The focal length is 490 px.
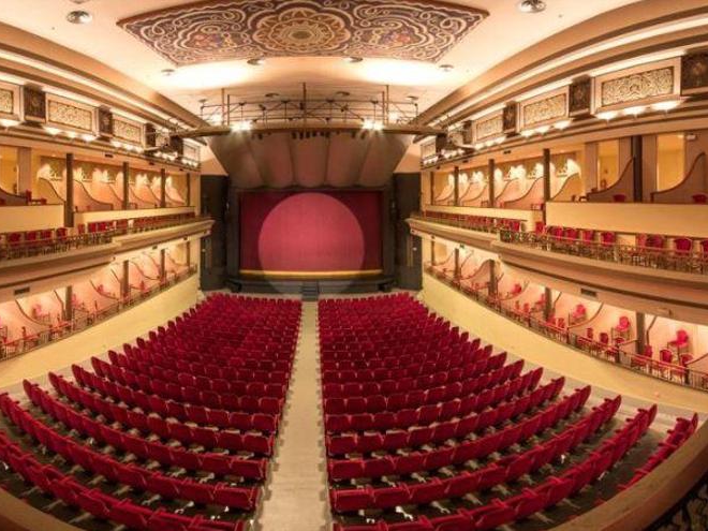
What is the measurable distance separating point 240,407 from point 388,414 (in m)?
2.81

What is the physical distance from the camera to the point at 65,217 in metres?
15.7

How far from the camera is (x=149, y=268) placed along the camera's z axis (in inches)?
858

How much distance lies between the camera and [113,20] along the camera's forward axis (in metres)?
10.5

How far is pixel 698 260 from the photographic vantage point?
9.53 metres

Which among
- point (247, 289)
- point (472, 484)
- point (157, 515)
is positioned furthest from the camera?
point (247, 289)

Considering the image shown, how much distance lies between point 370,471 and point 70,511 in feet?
13.6

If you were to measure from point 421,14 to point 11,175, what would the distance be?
615 inches

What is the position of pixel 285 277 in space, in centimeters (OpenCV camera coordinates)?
(-382, 65, 2686)

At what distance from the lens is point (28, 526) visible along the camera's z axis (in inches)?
97.4

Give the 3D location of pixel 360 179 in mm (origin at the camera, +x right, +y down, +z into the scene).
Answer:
(307, -4566, 26203)

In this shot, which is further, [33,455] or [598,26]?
[598,26]

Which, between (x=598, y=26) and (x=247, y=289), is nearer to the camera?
(x=598, y=26)

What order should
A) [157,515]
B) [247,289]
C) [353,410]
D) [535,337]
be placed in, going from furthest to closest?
[247,289] → [535,337] → [353,410] → [157,515]

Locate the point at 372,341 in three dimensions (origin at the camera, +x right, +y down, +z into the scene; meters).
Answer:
(0.51, 2.24, 14.52)

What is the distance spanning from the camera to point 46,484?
6115 mm

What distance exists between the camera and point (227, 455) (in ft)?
25.7

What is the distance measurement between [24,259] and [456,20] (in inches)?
451

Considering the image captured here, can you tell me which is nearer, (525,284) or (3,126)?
(3,126)

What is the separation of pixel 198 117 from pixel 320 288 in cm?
1072

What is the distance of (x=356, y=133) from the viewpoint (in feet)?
62.3

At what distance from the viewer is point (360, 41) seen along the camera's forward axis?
485 inches

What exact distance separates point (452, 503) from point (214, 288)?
22759 mm
